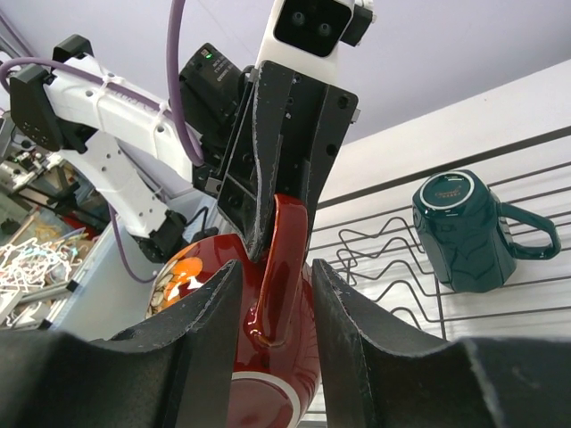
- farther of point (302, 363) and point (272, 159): point (272, 159)
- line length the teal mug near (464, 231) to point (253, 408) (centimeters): 24.2
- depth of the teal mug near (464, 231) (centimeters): 30.9
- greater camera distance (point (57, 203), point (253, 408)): point (57, 203)
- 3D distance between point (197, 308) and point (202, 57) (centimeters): 25.6
